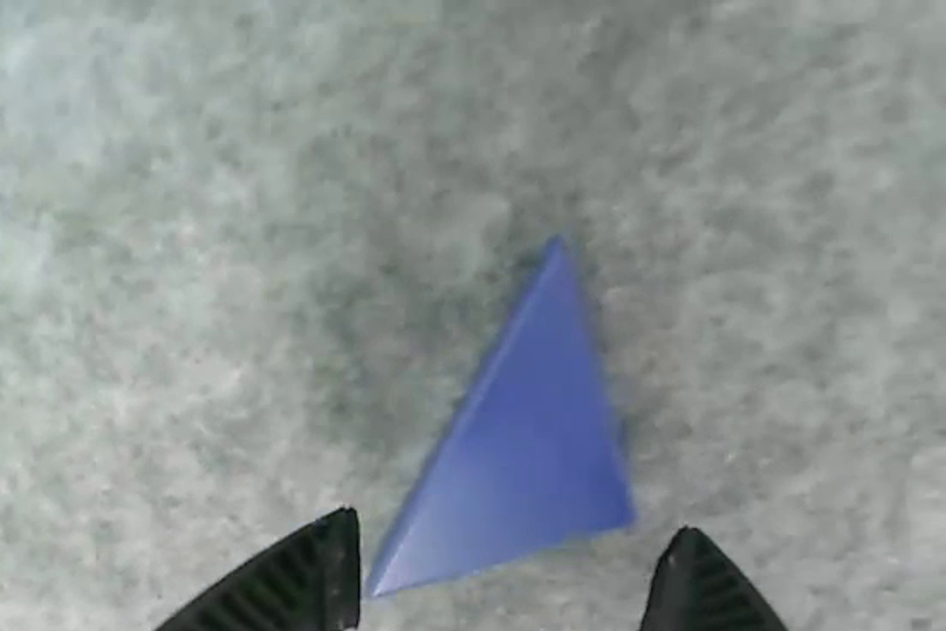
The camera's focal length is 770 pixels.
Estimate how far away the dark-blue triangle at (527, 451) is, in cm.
12.6
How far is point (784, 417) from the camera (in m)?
0.129
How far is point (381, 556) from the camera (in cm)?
13.4
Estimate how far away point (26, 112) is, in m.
0.119
